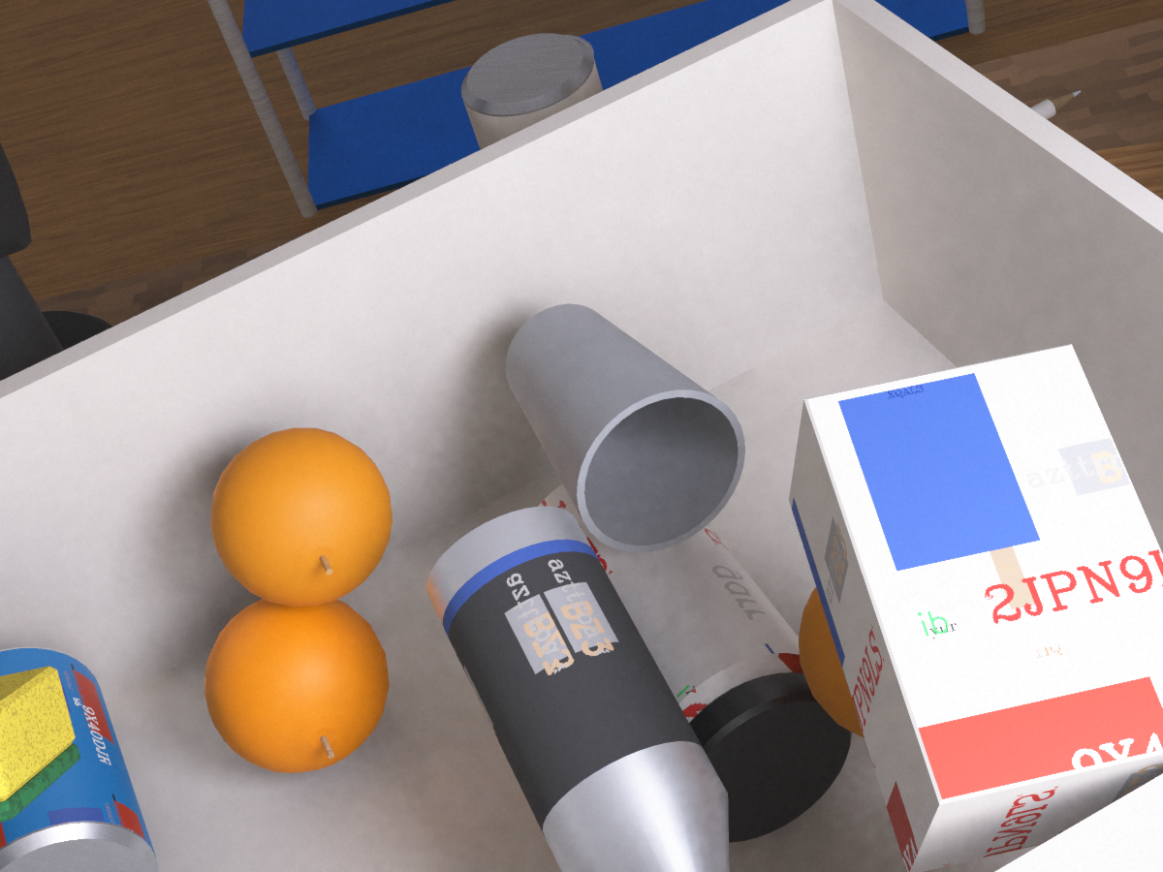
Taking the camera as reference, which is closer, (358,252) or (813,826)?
(813,826)

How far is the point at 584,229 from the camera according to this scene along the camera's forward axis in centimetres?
75.0

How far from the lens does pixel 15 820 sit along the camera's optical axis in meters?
0.649

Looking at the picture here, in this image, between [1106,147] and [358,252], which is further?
[1106,147]

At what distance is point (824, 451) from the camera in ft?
1.599

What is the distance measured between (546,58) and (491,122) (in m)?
0.043

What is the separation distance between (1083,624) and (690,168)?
0.349m

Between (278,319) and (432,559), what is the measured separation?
0.145 m

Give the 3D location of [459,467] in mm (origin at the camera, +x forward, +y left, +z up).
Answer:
(795, 55, -14)

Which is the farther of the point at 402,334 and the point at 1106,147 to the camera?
the point at 1106,147

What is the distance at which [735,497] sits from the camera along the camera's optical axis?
0.779m

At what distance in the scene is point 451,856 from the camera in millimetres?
680

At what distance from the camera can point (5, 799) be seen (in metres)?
0.547

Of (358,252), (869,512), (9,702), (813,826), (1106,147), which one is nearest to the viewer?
(869,512)

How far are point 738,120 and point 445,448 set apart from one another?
0.192 metres

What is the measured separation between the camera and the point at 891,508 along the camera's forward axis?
47.8 cm

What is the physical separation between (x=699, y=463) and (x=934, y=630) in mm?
227

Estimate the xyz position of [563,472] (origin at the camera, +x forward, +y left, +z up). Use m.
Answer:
(0.649, 0.007, -0.013)

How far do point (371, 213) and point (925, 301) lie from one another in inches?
10.18

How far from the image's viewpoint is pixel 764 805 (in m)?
0.635

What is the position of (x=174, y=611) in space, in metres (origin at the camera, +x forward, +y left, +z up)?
(0.773, 0.177, -0.077)

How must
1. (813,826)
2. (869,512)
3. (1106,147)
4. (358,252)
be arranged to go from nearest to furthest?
(869,512) < (813,826) < (358,252) < (1106,147)

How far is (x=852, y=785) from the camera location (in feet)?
2.162
